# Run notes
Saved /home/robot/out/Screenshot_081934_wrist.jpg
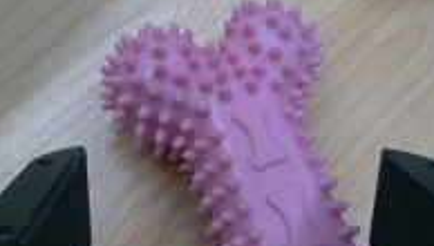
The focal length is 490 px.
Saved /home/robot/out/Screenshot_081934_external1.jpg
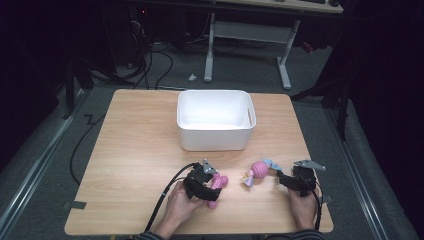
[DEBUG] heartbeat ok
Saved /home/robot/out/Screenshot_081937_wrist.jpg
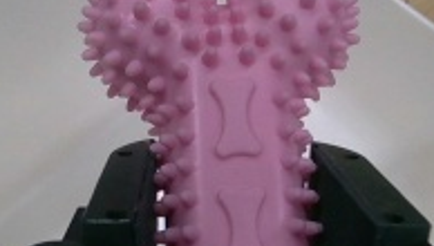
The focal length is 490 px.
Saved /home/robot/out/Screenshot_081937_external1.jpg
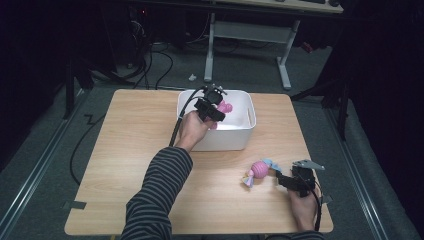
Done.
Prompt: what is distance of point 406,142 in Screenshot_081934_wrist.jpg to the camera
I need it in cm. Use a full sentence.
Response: Relative to the camera, point 406,142 in Screenshot_081934_wrist.jpg sits at a depth of 14.7cm.

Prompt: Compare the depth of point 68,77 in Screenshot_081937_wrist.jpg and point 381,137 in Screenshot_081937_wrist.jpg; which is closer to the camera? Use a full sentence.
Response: Of point 381,137 in Screenshot_081937_wrist.jpg and point 68,77 in Screenshot_081937_wrist.jpg, the one nearer the lens is point 68,77 in Screenshot_081937_wrist.jpg.

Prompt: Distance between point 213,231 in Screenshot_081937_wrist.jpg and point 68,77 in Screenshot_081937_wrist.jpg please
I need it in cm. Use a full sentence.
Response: Taking depth into account, point 213,231 in Screenshot_081937_wrist.jpg and point 68,77 in Screenshot_081937_wrist.jpg are 15.6cm apart.

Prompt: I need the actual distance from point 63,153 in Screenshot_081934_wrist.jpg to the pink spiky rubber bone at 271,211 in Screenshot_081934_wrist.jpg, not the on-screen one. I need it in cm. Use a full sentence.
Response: The vector from point 63,153 in Screenshot_081934_wrist.jpg to the pink spiky rubber bone at 271,211 in Screenshot_081934_wrist.jpg has a length of 4.5cm.

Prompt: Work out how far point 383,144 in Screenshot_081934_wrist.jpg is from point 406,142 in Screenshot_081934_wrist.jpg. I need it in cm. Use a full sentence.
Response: The segment joining point 383,144 in Screenshot_081934_wrist.jpg and point 406,142 in Screenshot_081934_wrist.jpg has a length of 0.7cm.

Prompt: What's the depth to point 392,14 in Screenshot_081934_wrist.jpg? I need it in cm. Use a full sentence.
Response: The camera sees point 392,14 in Screenshot_081934_wrist.jpg at a depth of 16.5cm.

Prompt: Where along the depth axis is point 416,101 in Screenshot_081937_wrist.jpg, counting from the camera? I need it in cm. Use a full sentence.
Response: The image puts point 416,101 in Screenshot_081937_wrist.jpg at a depth of 21.8cm.

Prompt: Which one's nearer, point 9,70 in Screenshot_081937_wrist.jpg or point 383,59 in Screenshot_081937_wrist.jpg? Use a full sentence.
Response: Comparing how far point 9,70 in Screenshot_081937_wrist.jpg and point 383,59 in Screenshot_081937_wrist.jpg are from the camera, the nearer is point 9,70 in Screenshot_081937_wrist.jpg.

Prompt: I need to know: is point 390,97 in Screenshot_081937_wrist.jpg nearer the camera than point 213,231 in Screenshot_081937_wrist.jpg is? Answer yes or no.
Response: no

